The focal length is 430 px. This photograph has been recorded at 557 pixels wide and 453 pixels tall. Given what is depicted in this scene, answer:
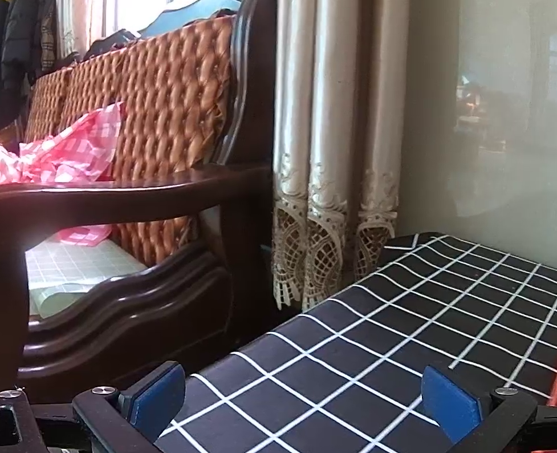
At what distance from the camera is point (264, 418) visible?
0.24 m

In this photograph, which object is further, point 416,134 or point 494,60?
point 416,134

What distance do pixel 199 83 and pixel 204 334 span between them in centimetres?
43.1

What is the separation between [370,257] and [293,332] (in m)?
0.29

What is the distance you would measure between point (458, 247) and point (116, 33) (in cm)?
114.3

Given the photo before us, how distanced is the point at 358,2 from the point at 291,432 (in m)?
0.51

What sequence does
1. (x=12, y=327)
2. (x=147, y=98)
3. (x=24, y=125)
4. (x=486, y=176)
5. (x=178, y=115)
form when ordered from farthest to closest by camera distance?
(x=24, y=125)
(x=147, y=98)
(x=178, y=115)
(x=486, y=176)
(x=12, y=327)

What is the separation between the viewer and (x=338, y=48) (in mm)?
511

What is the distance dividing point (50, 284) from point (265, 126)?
418mm

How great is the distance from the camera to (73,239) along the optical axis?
79.8 cm

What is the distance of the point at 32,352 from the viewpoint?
47.9cm

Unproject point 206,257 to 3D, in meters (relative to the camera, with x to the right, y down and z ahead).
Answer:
(-0.120, 0.049, 0.697)

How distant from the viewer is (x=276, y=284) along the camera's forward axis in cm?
64.7

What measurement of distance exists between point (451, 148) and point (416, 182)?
0.264 feet

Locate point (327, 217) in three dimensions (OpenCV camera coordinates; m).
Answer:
(0.065, -0.012, 0.565)

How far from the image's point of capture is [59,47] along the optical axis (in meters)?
1.57

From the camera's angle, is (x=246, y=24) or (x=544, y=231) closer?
(x=544, y=231)

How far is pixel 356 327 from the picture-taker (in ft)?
1.12

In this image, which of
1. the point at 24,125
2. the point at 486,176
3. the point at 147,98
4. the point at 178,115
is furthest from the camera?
the point at 24,125

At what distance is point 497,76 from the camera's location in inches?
19.87

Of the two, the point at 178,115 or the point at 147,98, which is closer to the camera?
the point at 178,115

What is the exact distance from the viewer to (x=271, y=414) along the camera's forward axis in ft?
0.80

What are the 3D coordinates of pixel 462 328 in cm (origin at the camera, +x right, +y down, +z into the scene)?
(16.0, 8.7, 33.9)
